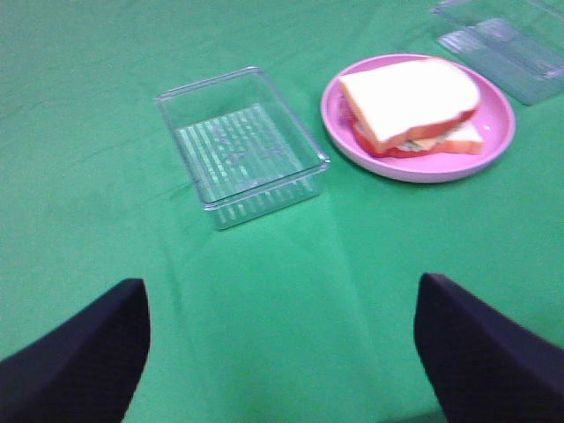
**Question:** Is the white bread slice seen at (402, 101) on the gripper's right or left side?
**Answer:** That's right.

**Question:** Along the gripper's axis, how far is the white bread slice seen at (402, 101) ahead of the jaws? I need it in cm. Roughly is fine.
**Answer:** About 38 centimeters along the axis.

